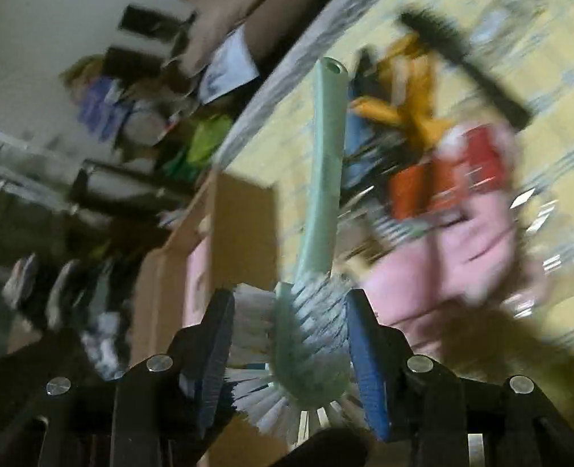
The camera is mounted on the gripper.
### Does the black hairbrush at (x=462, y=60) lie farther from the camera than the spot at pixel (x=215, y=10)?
No.

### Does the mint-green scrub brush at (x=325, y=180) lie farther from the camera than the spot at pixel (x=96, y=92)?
No.

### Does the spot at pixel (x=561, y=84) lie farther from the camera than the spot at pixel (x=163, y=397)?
Yes.

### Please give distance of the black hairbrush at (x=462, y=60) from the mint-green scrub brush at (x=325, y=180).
Around 17.7 cm.

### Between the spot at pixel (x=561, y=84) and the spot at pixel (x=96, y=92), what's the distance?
Around 204.5 cm.

